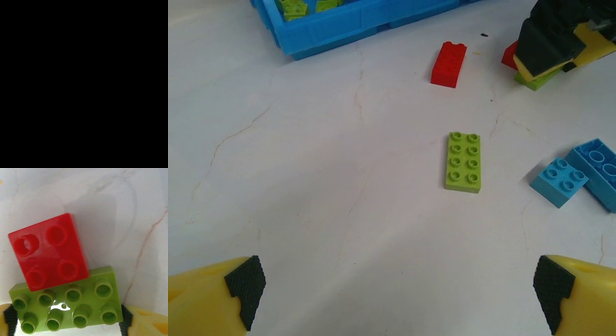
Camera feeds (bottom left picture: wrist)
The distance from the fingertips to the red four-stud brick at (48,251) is 45 millimeters.
